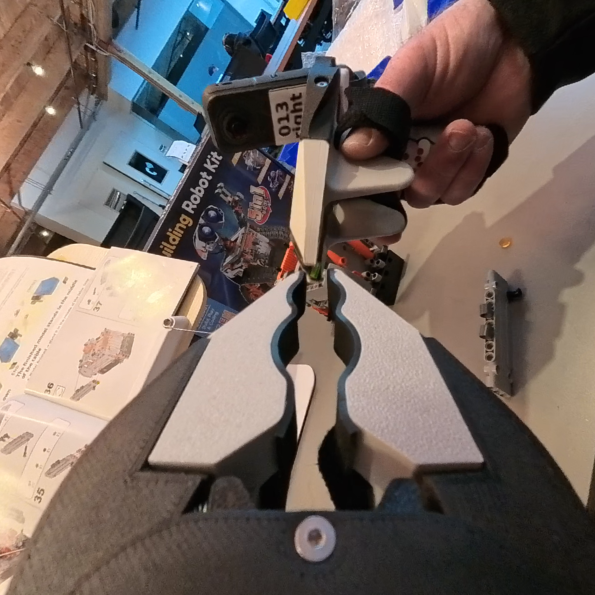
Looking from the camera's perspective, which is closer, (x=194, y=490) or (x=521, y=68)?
(x=194, y=490)

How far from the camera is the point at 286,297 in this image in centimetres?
11.3

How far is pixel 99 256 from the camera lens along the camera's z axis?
0.430m

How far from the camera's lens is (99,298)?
1.304 ft

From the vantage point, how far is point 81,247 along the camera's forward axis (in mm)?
444

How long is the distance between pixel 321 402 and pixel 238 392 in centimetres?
31.5

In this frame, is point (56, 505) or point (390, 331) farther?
point (390, 331)

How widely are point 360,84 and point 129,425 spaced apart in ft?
0.827

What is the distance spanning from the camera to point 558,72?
0.618 ft

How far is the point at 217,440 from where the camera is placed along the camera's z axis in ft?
0.221

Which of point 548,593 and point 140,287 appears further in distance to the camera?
point 140,287

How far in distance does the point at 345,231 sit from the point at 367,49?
0.398 m

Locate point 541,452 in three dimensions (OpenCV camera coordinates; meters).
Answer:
(0.048, 0.030, 0.061)

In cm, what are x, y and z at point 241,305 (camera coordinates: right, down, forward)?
(-8.9, 1.3, 54.3)

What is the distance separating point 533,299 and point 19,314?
52.9 cm

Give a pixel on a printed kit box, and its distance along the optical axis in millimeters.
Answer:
(222, 212), 524 millimeters

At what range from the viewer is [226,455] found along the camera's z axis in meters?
0.064

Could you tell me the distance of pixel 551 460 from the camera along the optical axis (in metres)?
0.060
